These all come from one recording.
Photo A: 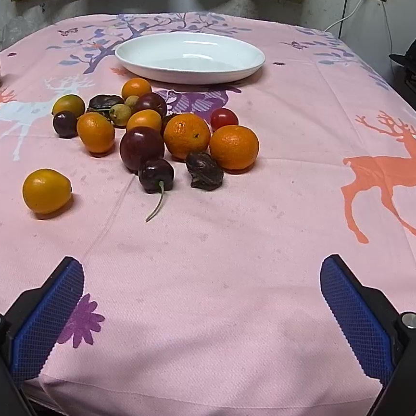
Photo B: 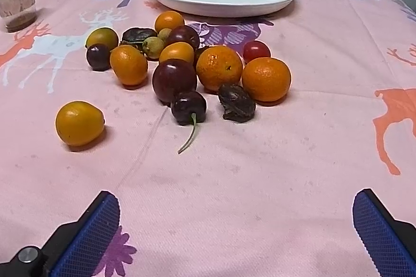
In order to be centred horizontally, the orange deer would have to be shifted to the left.
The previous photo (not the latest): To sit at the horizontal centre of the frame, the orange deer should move left.
